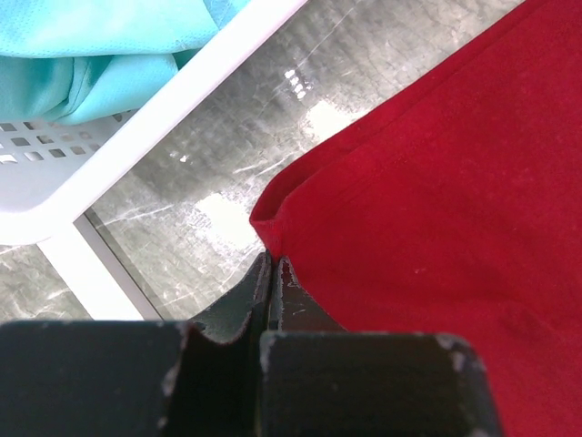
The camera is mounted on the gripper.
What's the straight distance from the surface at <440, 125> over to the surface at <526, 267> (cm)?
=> ~10.0cm
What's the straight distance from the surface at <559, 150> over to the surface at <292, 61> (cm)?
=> ~16.9cm
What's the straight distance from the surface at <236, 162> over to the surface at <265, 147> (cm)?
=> ~2.2cm
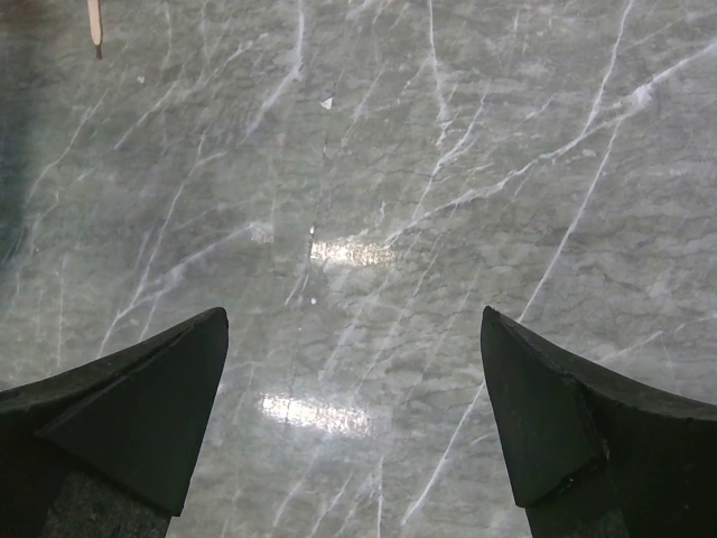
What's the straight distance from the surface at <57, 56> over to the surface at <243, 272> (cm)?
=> ~28.3cm
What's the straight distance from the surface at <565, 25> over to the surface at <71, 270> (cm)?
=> ~45.3cm
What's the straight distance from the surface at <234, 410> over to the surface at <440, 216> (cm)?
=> ~22.0cm
